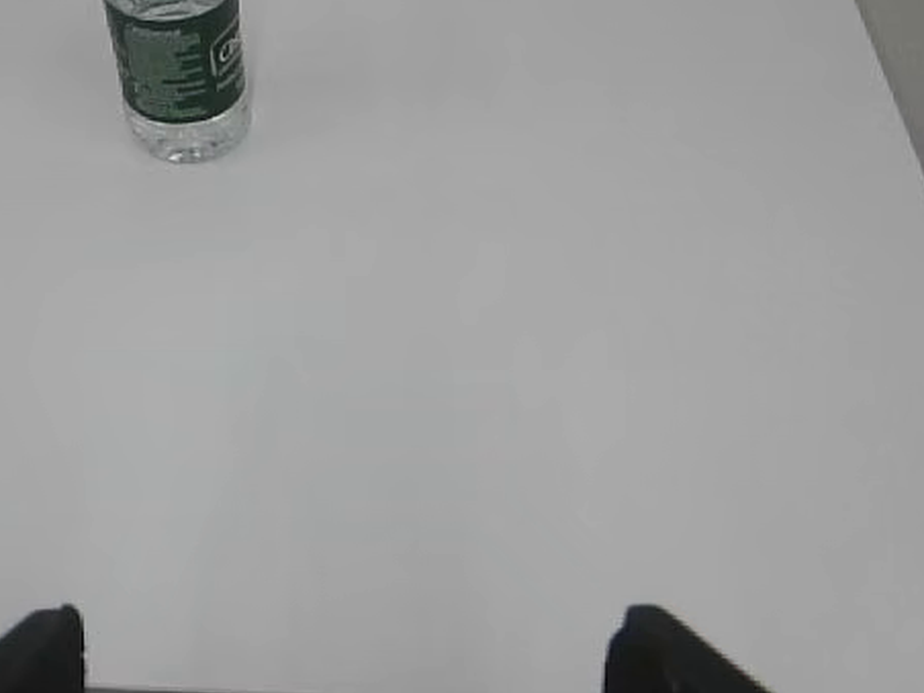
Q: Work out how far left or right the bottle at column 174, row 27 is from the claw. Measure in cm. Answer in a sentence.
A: The side offset from the fingertips to the bottle at column 174, row 27 works out to 6.3 cm to the left.
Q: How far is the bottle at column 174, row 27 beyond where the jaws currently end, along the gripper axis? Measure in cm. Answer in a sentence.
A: Looking down the gripper's axis, the fingertips are behind the bottle at column 174, row 27 by 35.8 cm.
